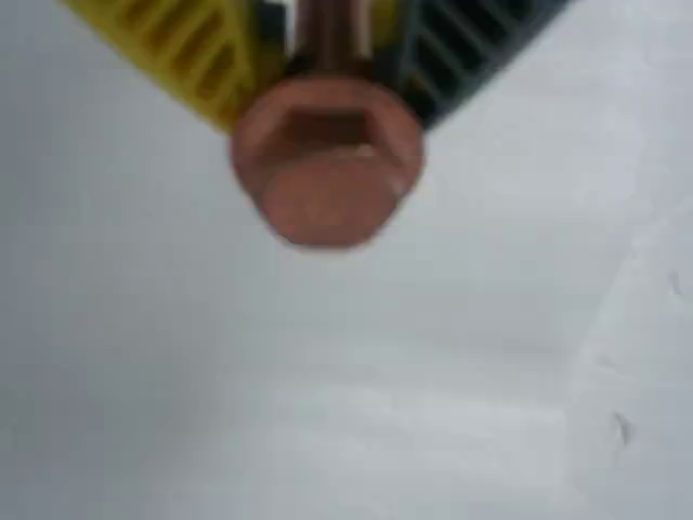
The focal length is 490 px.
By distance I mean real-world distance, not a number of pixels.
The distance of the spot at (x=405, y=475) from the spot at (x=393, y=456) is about 9 mm.
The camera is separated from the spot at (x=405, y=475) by 207 mm.
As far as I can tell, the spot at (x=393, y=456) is 209 mm from the camera.
